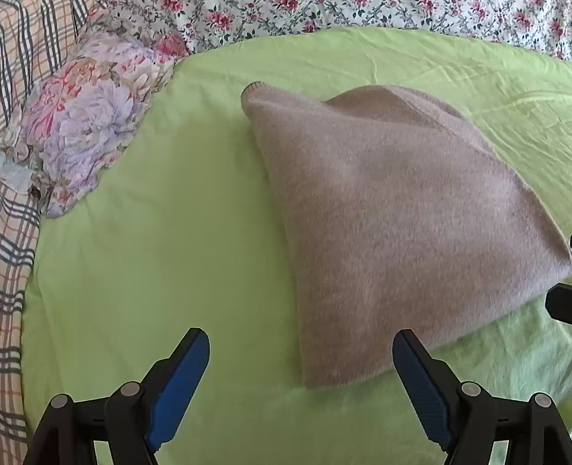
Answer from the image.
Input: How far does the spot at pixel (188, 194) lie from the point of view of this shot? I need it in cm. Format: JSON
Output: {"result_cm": 30.3}
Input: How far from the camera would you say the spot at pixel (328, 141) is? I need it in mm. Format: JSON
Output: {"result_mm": 210}
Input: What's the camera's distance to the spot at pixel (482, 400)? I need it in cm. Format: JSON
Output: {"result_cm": 5.5}
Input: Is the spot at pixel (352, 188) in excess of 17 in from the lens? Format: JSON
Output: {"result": false}
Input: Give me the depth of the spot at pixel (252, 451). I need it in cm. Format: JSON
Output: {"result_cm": 13.8}
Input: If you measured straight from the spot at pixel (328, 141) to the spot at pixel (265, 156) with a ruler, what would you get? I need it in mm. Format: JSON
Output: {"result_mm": 55}
